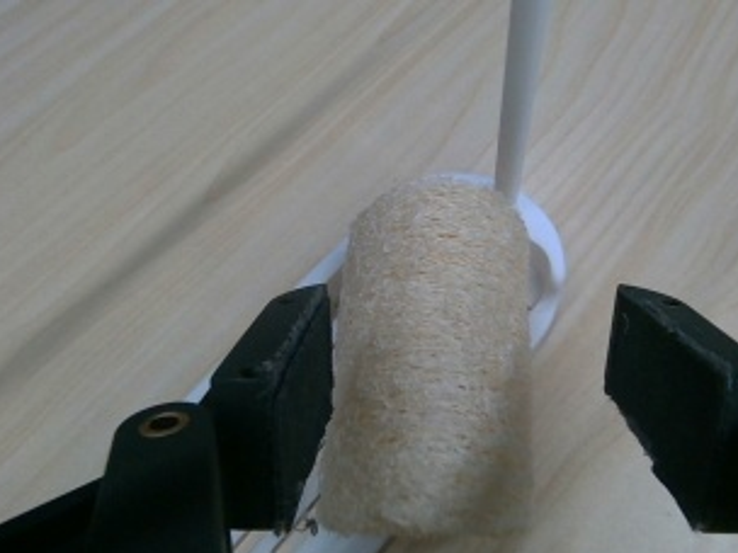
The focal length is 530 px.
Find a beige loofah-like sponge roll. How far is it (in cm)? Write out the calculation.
Position in the image: (433, 365)
Opposite edges: (418, 537), (442, 181)
Size in pixels = √((442 - 418)² + (537 - 181)²) = 357 px
Physical size ≈ 7.9 cm
Depth = focal length × physical size / size in pixels = 530 × 7.9 / 357 = 11.7 cm
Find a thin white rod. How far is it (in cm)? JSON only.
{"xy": [518, 83], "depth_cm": 12.0}
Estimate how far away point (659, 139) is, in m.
0.20
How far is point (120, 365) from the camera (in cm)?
16.8
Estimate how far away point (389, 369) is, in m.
0.11
